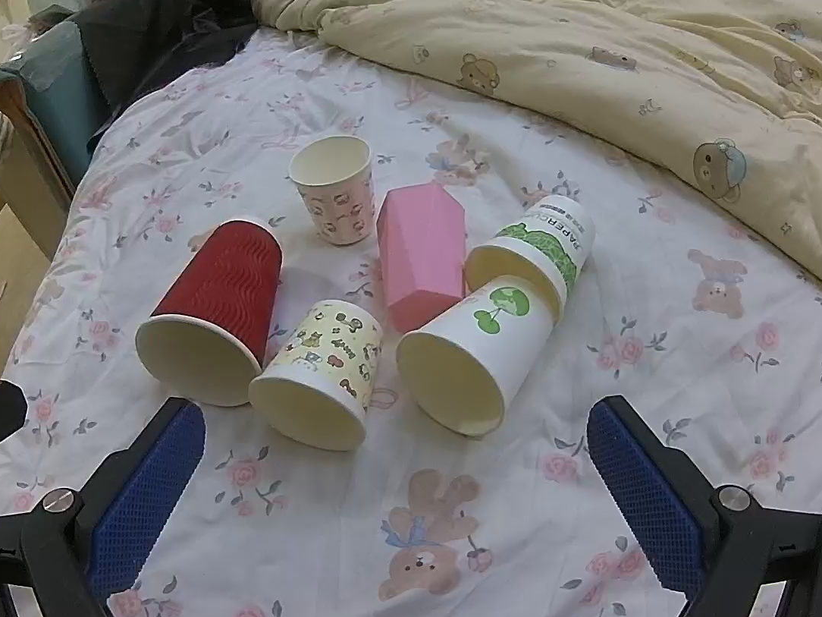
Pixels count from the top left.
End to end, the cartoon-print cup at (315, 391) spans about 8.9 cm.
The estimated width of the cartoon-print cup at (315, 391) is 5.7 cm.
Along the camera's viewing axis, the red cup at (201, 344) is 26.2 cm out.
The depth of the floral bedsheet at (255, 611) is 19.6 cm.
